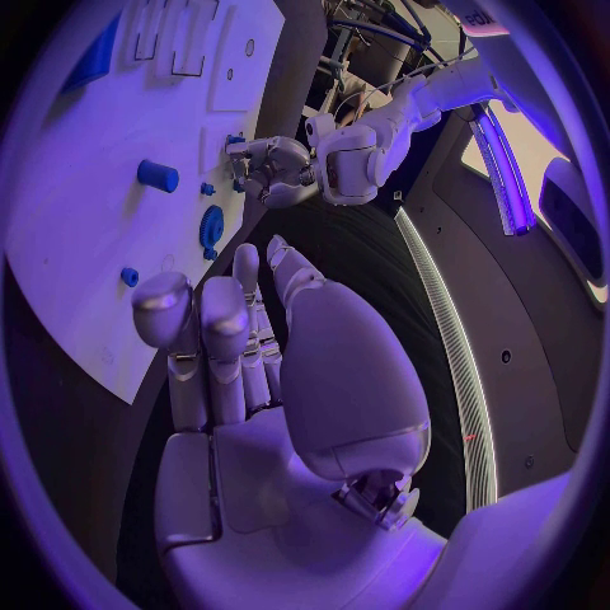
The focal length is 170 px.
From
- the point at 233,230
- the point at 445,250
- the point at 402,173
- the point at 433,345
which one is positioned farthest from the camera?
the point at 402,173

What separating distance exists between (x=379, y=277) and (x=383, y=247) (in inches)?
21.68

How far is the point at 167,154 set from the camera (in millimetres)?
115

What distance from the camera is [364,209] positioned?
2.14m

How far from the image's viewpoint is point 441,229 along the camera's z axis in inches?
64.91

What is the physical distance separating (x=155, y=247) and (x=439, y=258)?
93.76 inches

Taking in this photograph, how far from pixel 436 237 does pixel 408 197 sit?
1199 millimetres

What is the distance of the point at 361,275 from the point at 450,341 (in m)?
1.04

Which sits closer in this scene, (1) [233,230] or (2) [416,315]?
(1) [233,230]

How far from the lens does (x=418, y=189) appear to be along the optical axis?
7.409 feet

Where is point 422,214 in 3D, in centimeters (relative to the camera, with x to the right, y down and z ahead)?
(185.2, -110.0, 207.0)

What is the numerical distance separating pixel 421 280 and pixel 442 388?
113.8 cm

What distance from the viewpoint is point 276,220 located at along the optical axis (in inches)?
49.14

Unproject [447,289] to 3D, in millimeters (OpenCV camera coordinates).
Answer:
(1572, -134, 1421)

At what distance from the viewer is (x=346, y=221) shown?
1701 millimetres

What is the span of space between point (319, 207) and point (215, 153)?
1609 millimetres

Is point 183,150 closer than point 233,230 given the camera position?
Yes

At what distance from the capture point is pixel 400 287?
1475 millimetres

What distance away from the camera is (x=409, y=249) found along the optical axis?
7.099ft

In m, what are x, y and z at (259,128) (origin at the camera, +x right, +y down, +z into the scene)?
(-0.085, -0.297, 0.283)

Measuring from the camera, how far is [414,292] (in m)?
1.55

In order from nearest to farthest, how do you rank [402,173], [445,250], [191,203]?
[191,203] < [445,250] < [402,173]

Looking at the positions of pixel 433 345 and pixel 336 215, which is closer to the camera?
pixel 433 345
